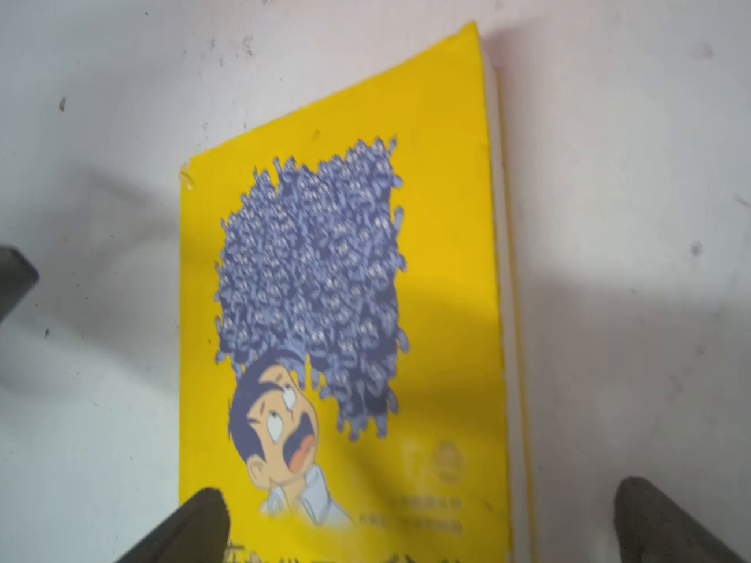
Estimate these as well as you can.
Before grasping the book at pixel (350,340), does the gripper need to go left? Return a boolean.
true

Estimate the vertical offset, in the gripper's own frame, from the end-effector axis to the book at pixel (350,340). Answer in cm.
2.1 cm up

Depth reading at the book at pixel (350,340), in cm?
around 11.8 cm

